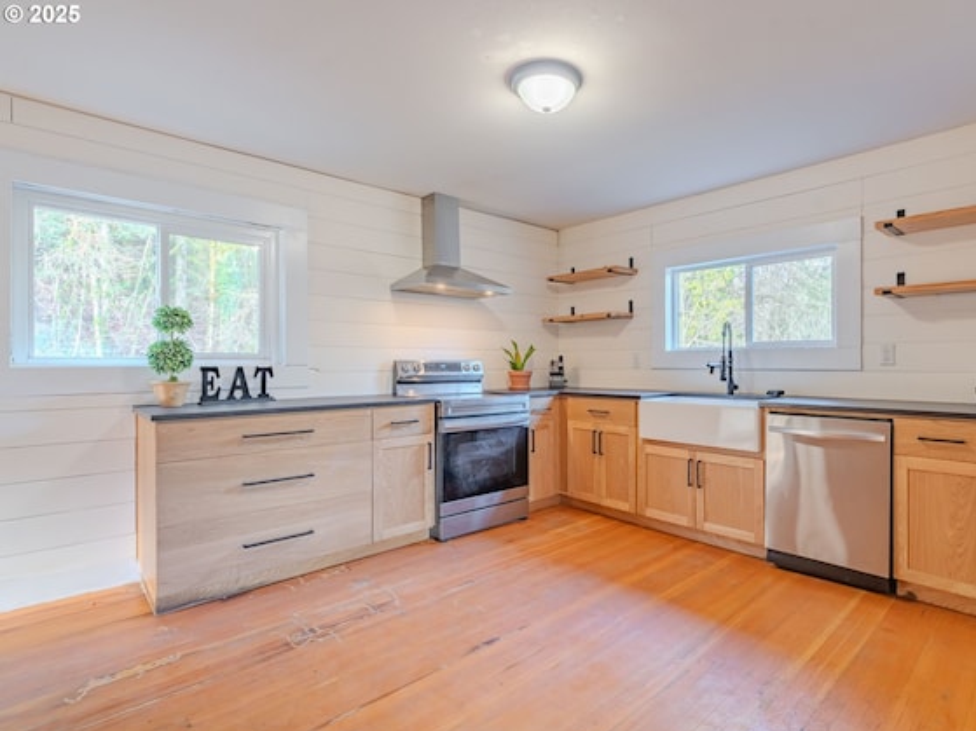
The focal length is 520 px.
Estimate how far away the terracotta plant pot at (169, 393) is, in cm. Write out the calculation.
Edge pixels: (152, 388), (189, 388)
Actual size ≈ 18.6 cm
Size in the image = 189 − 152 = 37 px
Depth = focal length × actual size ÷ size in the image = 520 × 18.6 ÷ 37 = 261.4 cm
